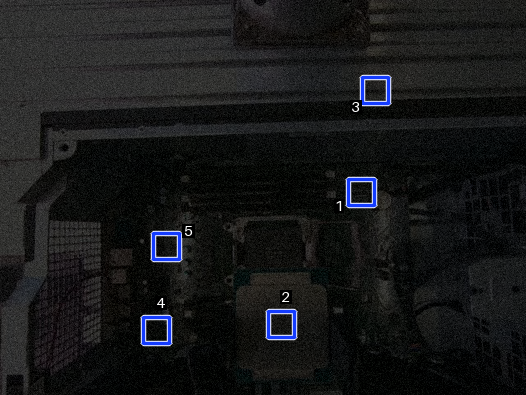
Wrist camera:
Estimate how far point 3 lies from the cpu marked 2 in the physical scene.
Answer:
30.6 centimetres
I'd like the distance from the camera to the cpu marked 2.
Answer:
15.1 centimetres
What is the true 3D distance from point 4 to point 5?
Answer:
8.7 centimetres
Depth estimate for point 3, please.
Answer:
36.6 centimetres
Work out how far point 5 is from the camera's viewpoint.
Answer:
34.3 centimetres
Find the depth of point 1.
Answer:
34.3 centimetres
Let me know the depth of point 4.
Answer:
33.6 centimetres
